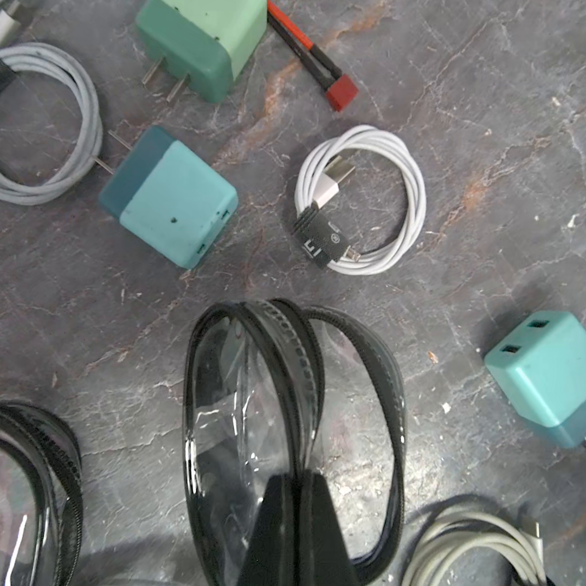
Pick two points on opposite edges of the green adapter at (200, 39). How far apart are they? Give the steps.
Physical span ≈ 5.3 cm
Edge pixels: (142, 39), (261, 39)
Span in the image = 261 − 142 = 119 px
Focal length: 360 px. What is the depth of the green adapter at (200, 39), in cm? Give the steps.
Depth = focal length × physical span ÷ span in the image = 360 × 5.3 ÷ 119 = 16.0 cm
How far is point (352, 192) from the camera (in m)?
0.19
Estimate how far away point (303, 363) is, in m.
0.10
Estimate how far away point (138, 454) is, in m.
0.18
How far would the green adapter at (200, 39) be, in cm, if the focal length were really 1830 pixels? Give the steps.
Depth = focal length × physical span ÷ span in the image = 1830 × 5.3 ÷ 119 = 81.5 cm
